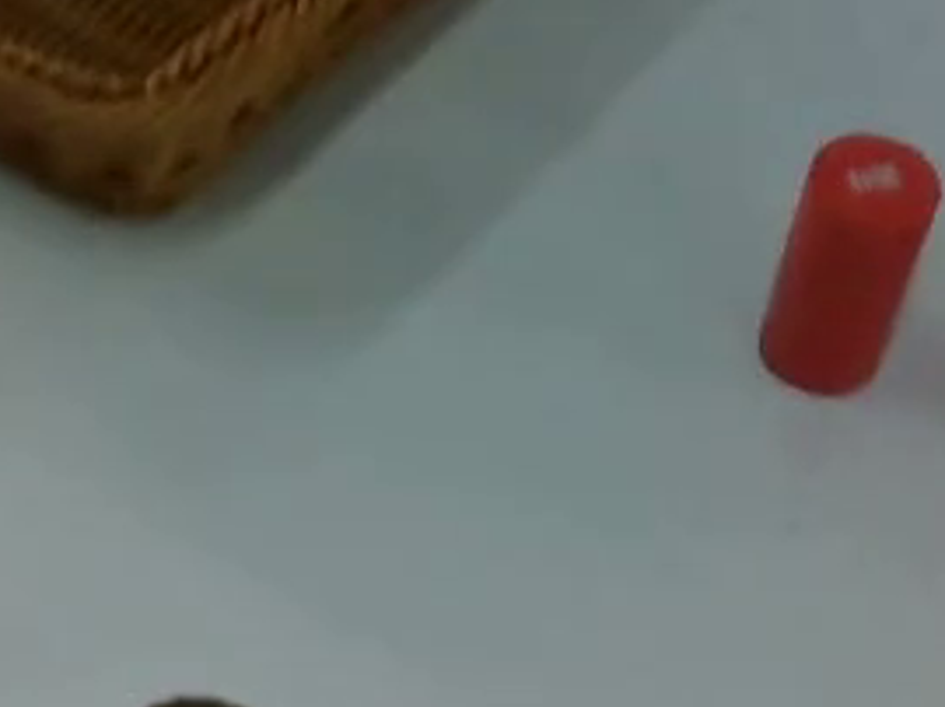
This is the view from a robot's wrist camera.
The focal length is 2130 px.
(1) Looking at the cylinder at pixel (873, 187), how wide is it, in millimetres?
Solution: 27 millimeters
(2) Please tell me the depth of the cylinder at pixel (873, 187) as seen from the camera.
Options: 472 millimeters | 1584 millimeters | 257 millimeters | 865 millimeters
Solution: 472 millimeters
